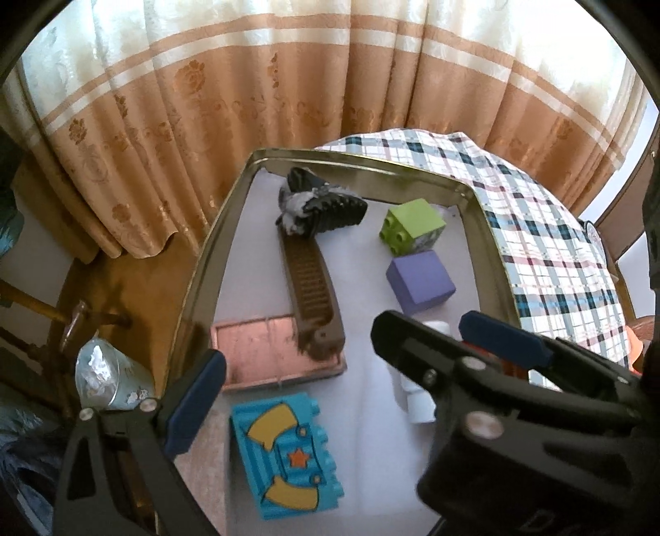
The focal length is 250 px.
Prompt: Need the camera-distance difference: pixel [180, 150] minus pixel [333, 384]. Measure in cm. Answer in JSON.
Response: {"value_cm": 32.2}

Prompt: Looking at this photo, would you say pixel [392, 473] is nearer to the camera than pixel [152, 110]? Answer in JSON.
Response: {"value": true}

Prompt: From the camera, how far is pixel [252, 182]? Measure in cm. Answer in JSON.
Response: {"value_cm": 19.6}

